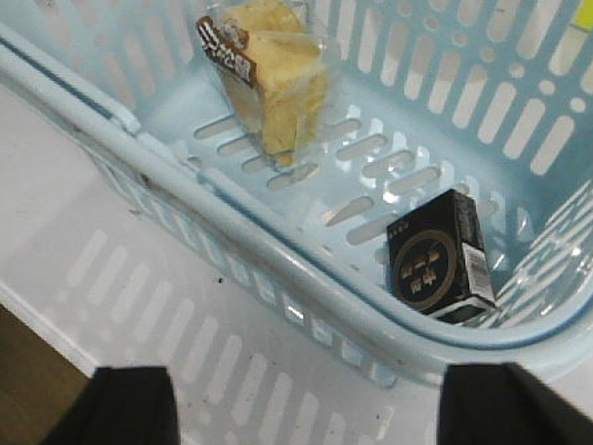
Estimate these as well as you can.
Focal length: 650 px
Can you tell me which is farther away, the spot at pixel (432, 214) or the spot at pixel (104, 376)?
the spot at pixel (432, 214)
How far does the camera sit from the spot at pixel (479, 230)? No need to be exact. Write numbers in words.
thirty-eight centimetres
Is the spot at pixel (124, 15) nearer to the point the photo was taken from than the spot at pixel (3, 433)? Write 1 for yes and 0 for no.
1
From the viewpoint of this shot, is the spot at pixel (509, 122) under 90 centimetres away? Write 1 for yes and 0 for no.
1
